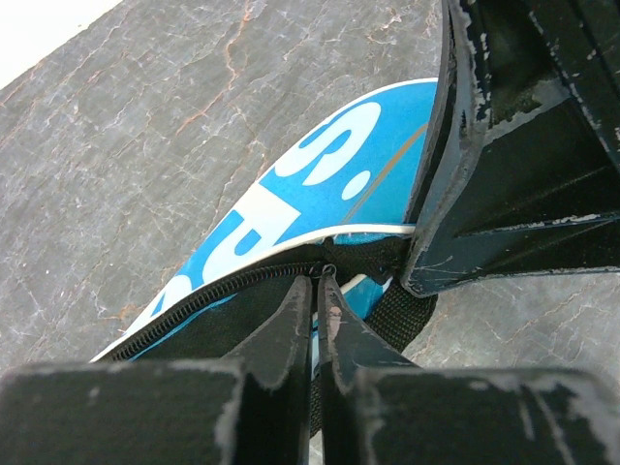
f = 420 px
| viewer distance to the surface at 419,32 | 37.7cm |
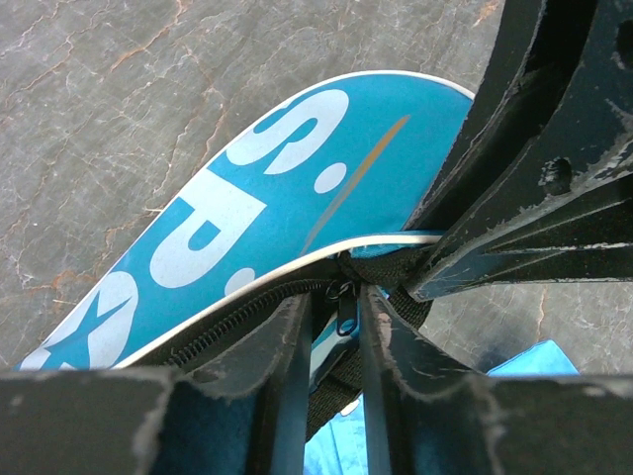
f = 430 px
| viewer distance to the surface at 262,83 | 35.7cm |
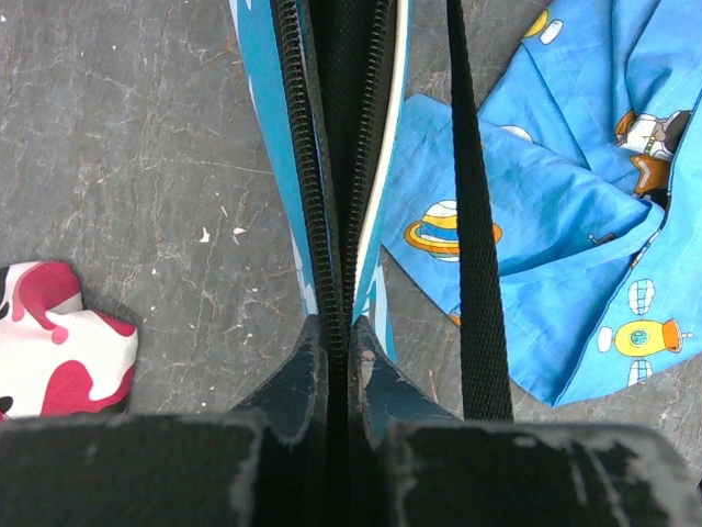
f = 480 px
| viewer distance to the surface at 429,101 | 29.8cm |
